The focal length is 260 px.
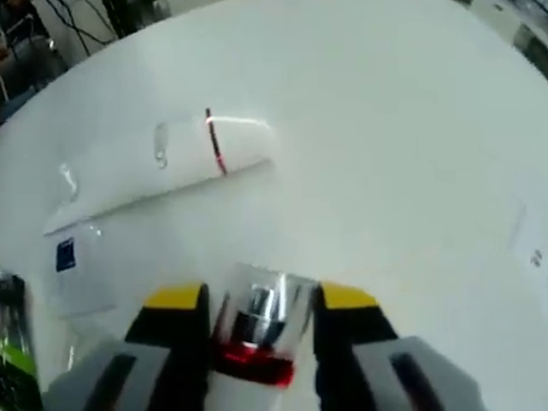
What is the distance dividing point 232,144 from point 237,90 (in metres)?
0.063

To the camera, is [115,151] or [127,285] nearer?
[127,285]

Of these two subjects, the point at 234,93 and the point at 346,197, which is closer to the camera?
the point at 346,197

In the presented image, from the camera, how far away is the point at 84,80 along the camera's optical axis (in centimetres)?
19.9

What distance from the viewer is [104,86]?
0.193m

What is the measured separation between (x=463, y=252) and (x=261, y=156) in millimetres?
161

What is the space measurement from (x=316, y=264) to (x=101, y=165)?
6.60 inches

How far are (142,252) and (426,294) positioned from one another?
0.178 m

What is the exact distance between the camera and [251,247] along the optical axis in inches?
5.65

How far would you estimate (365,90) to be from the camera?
0.195m

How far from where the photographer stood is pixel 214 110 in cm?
18.0

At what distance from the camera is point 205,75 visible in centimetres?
19.6

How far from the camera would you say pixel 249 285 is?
10.9 cm

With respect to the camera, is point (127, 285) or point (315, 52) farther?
point (315, 52)

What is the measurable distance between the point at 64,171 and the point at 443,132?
12.89 inches

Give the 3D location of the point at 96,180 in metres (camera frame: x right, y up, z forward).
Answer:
(-0.131, 0.015, 0.154)

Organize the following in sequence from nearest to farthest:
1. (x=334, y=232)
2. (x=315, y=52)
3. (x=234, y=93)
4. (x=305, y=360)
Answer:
(x=305, y=360)
(x=334, y=232)
(x=234, y=93)
(x=315, y=52)

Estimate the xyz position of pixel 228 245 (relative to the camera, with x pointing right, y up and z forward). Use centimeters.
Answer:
(-2.6, -2.4, 14.3)

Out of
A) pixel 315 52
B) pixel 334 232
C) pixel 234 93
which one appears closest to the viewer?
pixel 334 232

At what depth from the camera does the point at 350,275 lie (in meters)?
0.139

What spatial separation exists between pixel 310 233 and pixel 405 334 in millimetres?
89

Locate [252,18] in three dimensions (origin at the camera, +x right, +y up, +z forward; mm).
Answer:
(-23, 218, 238)

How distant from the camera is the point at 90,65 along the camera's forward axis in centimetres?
20.9
